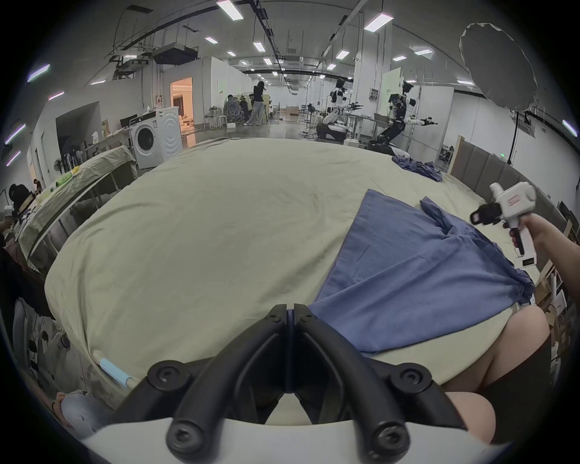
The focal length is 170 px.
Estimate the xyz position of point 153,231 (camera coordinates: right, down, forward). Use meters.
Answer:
(-0.250, -0.003, 0.249)

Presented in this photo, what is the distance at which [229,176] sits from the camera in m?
0.444

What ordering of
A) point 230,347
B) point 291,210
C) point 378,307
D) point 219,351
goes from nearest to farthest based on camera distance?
point 230,347 < point 219,351 < point 378,307 < point 291,210

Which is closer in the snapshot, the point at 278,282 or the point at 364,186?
the point at 278,282

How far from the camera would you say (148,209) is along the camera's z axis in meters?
0.305

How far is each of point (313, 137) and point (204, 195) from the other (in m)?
4.137

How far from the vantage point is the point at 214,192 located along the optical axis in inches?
14.47

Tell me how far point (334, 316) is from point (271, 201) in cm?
25.1

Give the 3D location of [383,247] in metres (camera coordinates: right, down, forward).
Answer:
(0.152, 0.024, 0.253)

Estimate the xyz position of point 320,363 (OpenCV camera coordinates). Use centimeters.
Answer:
(1.5, 6.3, 6.7)

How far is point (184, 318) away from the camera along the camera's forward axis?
5.83 inches

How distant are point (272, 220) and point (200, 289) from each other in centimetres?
16.3

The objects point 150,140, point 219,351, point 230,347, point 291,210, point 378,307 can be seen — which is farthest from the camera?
point 150,140

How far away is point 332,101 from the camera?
3.128 metres

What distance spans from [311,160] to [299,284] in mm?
522

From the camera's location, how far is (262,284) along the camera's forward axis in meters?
0.196

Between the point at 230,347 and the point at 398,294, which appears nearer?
the point at 230,347

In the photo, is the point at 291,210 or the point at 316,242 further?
the point at 291,210

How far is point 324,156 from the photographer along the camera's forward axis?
0.677 meters

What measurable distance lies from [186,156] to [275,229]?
0.690 m

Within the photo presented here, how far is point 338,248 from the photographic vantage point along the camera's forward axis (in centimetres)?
25.0

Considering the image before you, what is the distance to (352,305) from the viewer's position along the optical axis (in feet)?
0.581

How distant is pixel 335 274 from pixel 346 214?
155 millimetres
